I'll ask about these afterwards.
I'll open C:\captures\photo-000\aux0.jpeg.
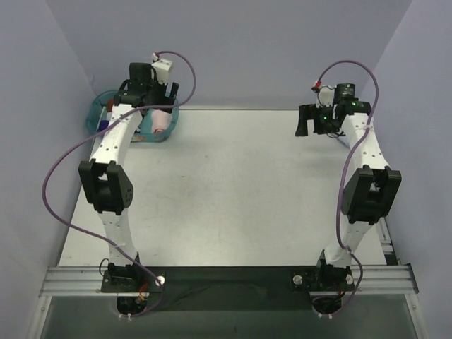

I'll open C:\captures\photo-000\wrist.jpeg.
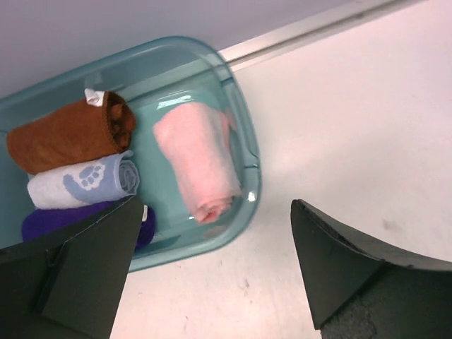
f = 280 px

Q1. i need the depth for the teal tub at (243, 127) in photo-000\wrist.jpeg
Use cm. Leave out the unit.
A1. 30.0

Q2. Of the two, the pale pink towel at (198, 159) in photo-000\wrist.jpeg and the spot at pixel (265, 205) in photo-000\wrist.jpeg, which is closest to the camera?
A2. pale pink towel at (198, 159) in photo-000\wrist.jpeg

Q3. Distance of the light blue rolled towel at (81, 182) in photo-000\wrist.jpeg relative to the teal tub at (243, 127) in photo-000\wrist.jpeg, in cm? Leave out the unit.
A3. 21.0

